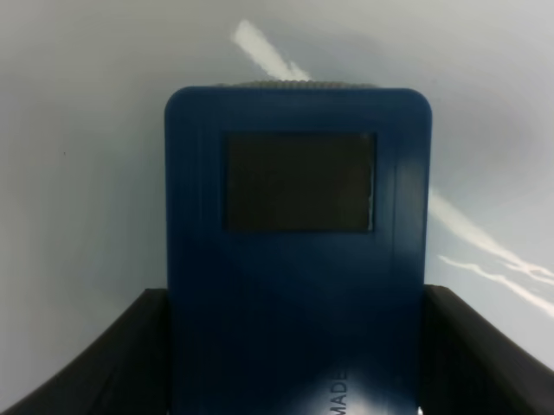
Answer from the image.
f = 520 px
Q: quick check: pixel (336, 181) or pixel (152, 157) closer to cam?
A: Pixel (336, 181)
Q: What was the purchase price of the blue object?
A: The photo cannot show its price.
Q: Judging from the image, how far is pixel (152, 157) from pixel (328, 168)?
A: 60 millimeters
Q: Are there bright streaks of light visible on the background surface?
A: Yes, there are.
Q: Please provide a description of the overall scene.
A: A dark blue, rounded rectangular object with a dark rectangular panel is positioned between two black gripper fingers. Part of some lettering is visible near its lower edge. The pale grey surface behind it is glossy and shows bright streaks of reflected light.
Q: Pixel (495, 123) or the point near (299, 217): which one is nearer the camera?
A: The point near (299, 217)
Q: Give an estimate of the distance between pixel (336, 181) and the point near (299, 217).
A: 10 millimeters
